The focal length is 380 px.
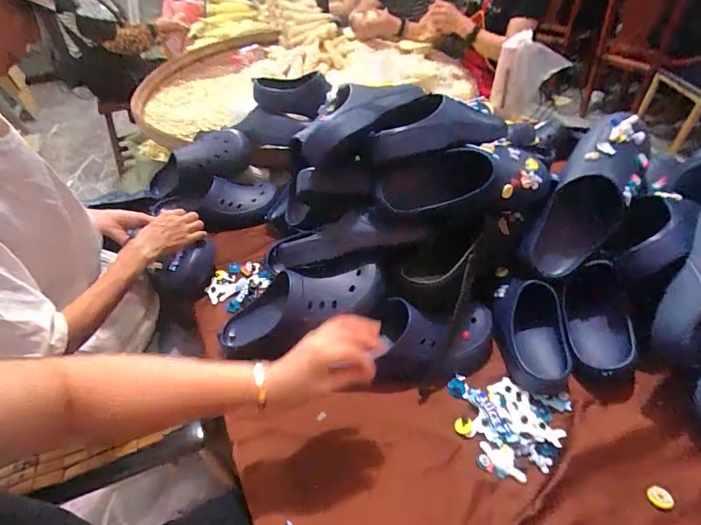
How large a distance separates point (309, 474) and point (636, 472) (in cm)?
42.0

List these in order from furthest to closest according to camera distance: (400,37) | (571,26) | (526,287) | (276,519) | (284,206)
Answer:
(571,26), (400,37), (284,206), (526,287), (276,519)

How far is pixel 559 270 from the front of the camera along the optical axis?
609 mm

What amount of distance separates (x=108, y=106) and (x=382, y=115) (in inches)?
87.26

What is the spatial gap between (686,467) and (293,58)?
1.793m

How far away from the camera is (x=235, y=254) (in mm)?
1016

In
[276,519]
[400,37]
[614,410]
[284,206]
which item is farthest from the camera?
[400,37]

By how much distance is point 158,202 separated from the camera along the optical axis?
1000 mm

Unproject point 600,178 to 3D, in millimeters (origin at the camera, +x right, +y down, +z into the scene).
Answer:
(367, -124, 559)

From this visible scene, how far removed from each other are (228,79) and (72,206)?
124.3 cm

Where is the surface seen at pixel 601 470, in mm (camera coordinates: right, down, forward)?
(322, 267, 488)

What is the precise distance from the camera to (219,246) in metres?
1.013

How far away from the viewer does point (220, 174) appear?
0.913 m

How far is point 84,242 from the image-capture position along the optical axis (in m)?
0.670

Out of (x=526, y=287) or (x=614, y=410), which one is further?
(x=526, y=287)

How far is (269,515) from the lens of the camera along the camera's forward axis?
1.546 ft

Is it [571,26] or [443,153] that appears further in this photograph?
[571,26]

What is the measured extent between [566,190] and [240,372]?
1.744ft

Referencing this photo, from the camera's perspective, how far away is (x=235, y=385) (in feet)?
1.399

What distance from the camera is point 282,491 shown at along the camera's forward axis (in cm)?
48.8

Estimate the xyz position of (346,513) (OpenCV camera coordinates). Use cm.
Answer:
(-0.5, 31.0, 47.1)

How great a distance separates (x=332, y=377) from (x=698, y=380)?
0.502m

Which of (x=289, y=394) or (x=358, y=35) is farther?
(x=358, y=35)
